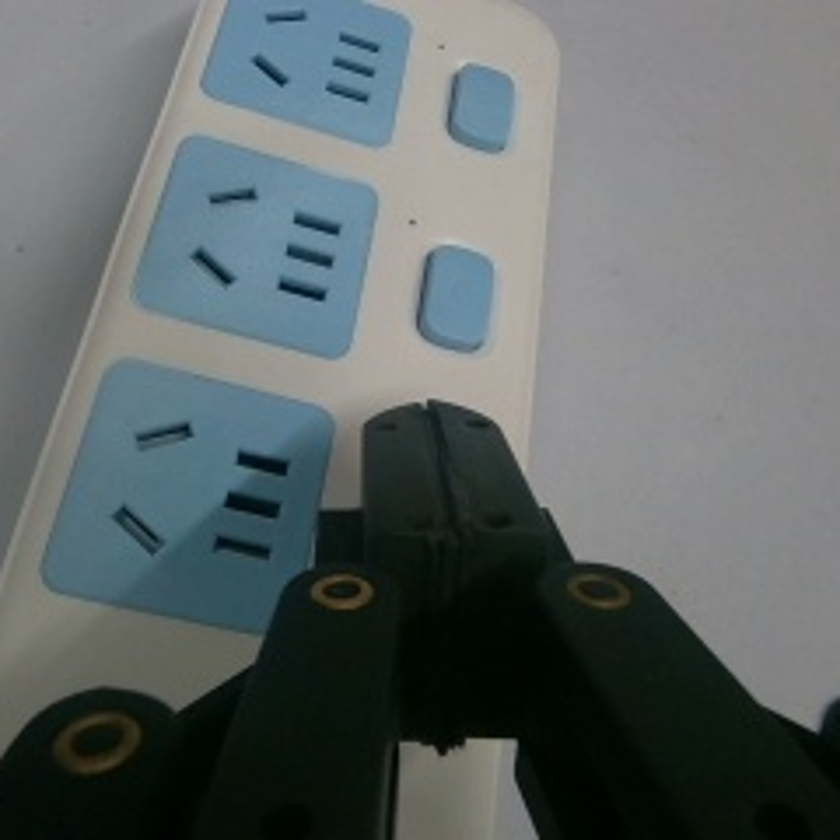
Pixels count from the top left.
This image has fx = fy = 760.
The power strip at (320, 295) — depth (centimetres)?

about 12.4 cm

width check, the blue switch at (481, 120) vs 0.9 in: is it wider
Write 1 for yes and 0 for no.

0

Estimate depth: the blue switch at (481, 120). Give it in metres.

about 0.140 m

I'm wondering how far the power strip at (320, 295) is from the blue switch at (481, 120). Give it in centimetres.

about 4.9 cm

